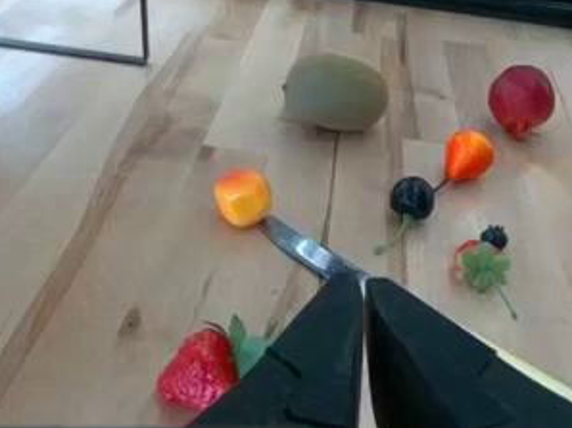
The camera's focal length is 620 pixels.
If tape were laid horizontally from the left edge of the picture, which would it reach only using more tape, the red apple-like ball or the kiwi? The red apple-like ball
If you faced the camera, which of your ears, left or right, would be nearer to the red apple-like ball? Left
